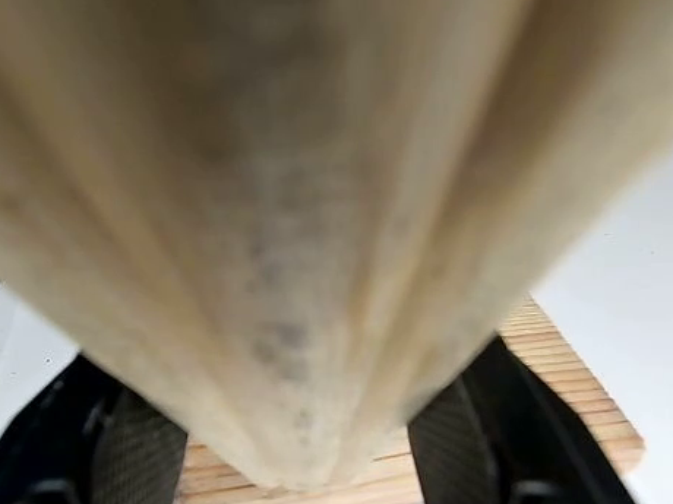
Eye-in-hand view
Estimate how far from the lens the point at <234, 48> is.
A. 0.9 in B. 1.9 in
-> B.
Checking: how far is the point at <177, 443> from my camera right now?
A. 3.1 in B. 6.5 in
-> A.
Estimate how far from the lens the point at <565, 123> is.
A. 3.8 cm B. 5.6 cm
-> B.
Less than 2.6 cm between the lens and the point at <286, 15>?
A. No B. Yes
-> A.
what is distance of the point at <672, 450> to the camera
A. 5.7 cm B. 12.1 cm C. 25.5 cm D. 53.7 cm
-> C.
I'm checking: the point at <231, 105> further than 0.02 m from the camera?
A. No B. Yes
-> B.
